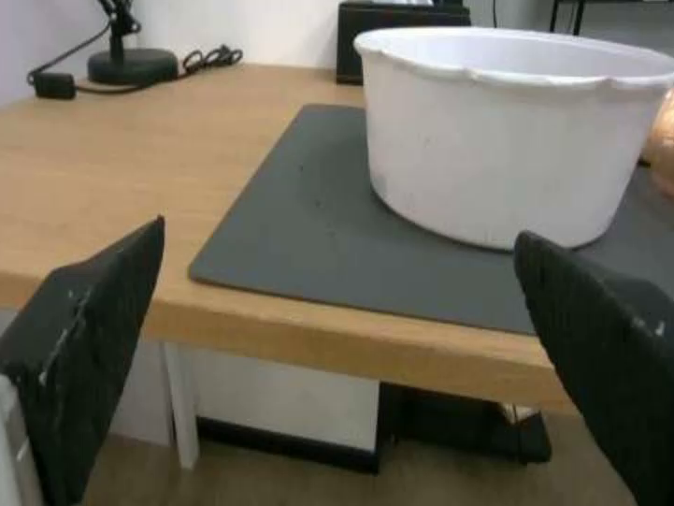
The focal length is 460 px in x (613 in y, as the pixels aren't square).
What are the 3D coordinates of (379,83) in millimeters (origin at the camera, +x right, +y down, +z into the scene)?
(29, -89, 322)

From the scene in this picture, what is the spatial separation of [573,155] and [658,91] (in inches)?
2.17

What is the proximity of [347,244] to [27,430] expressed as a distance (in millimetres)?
270

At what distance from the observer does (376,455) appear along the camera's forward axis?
118.4 centimetres

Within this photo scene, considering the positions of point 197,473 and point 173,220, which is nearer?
point 173,220

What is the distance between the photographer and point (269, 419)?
1197mm

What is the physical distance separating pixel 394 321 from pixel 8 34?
3.372 feet

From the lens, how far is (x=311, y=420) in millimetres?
1179

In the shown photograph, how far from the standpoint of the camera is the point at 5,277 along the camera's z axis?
0.972 feet

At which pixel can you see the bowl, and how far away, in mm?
(509, 133), 287 mm

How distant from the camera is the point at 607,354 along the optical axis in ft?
0.319

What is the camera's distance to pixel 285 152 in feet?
1.558

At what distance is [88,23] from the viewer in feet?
2.867

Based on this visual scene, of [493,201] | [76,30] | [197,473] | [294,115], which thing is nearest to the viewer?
[493,201]

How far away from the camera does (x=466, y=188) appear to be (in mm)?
309

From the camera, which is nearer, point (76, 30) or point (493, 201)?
point (493, 201)

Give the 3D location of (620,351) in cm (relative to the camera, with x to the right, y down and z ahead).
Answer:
(5.5, 1.4, 9.3)

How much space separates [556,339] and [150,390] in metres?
1.198
